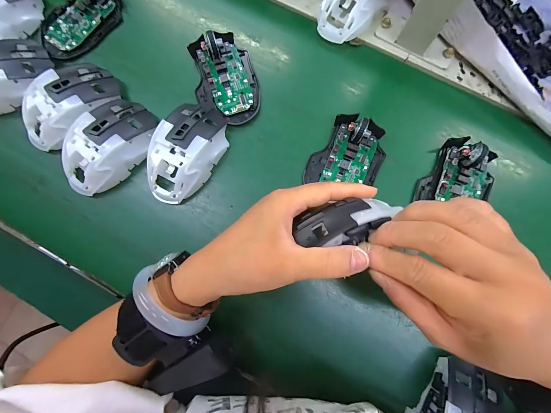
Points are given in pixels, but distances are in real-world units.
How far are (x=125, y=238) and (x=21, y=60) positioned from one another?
0.759 ft

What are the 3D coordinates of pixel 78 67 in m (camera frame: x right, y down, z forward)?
(-0.220, -0.155, 0.274)

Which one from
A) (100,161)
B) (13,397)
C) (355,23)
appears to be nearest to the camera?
(13,397)

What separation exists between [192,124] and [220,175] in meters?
0.06

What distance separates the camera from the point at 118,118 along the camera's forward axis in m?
0.26

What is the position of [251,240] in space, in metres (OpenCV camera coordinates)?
(-0.016, 0.022, 0.162)

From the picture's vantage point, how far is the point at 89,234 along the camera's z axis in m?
0.27

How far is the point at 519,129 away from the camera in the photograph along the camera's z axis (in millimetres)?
291

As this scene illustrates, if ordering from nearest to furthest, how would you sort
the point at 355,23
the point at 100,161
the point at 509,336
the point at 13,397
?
the point at 509,336 < the point at 13,397 < the point at 100,161 < the point at 355,23

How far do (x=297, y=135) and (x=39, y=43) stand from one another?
32.6 centimetres

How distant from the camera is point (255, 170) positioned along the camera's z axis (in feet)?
0.92

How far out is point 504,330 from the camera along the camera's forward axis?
116mm

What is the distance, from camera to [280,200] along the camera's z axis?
178mm

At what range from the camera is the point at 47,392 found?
169mm

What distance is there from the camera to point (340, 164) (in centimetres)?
27.2

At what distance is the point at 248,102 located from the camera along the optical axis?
285 millimetres

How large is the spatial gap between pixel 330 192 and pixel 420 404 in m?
0.23

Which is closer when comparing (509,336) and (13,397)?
(509,336)

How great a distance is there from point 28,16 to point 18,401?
15.91 inches

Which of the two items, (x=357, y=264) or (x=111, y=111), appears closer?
(x=357, y=264)

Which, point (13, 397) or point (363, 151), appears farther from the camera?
point (363, 151)

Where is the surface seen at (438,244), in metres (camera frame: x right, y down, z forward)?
(0.085, 0.020, 0.128)

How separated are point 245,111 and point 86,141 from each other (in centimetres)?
16.6
